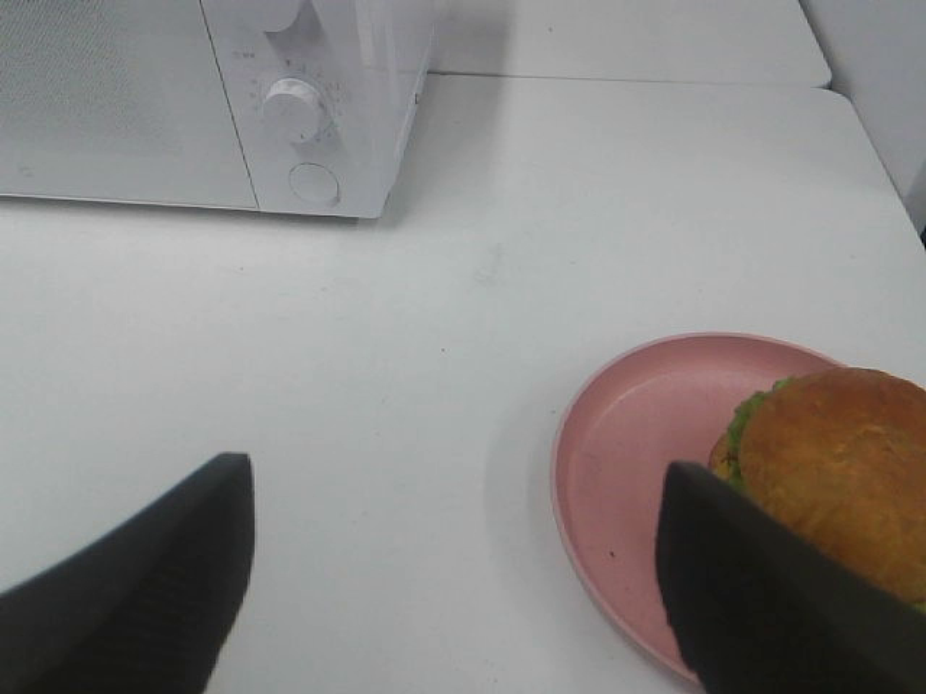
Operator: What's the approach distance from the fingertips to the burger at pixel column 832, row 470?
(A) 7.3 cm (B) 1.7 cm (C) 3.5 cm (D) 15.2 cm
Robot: D
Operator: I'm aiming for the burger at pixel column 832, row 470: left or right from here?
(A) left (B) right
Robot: B
